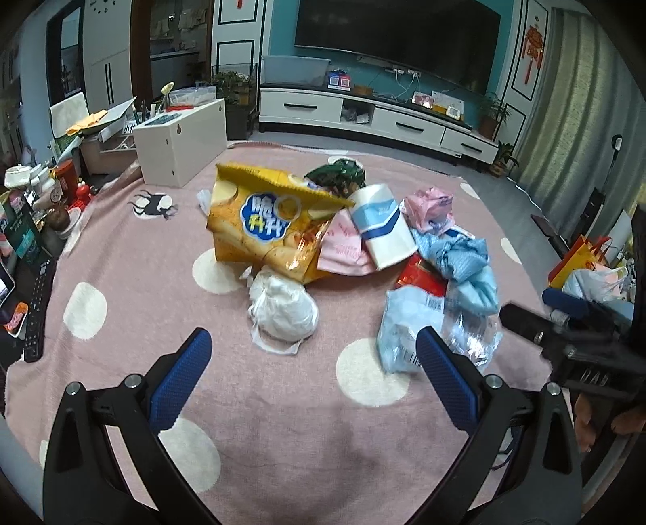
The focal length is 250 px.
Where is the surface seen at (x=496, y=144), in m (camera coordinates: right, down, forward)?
(1.633, -1.035, 1.597)

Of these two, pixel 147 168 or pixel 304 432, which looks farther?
pixel 147 168

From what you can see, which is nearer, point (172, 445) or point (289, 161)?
point (172, 445)

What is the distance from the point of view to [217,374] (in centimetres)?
18.5

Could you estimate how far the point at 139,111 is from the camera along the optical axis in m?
0.350

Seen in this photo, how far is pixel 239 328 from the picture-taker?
21.8 cm

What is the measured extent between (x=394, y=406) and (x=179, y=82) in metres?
3.551

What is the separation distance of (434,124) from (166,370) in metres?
2.047

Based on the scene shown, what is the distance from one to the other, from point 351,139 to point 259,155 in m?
1.481

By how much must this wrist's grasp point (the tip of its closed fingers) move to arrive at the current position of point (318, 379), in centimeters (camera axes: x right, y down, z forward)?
(0.4, 6.6, 6.4)

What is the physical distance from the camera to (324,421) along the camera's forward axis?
0.170 m

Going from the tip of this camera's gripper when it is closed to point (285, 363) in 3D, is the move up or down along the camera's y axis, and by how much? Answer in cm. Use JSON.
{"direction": "down", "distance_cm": 5.4}

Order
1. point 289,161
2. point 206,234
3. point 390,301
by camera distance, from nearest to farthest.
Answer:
point 390,301 < point 206,234 < point 289,161

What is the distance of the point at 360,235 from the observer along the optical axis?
0.828 feet

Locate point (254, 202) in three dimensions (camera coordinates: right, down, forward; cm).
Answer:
(-4.8, -4.6, 19.2)

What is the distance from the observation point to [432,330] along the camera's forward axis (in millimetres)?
102

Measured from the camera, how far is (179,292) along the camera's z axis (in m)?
0.234

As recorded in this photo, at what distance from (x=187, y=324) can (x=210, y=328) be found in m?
0.025

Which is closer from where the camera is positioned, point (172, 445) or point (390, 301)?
point (172, 445)

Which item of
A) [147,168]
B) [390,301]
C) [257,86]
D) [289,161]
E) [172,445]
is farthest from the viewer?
[257,86]

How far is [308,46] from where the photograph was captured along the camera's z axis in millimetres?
1340

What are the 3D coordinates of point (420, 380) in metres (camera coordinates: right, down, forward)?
(0.100, 0.113, 0.199)

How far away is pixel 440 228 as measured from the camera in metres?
0.296

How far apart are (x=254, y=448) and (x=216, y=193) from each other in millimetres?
201

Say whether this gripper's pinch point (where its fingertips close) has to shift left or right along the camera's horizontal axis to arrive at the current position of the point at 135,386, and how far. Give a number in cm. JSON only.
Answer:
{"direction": "left", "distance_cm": 5.8}

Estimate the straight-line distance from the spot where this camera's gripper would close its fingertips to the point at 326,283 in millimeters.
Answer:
137

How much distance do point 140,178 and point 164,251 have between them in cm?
21.7
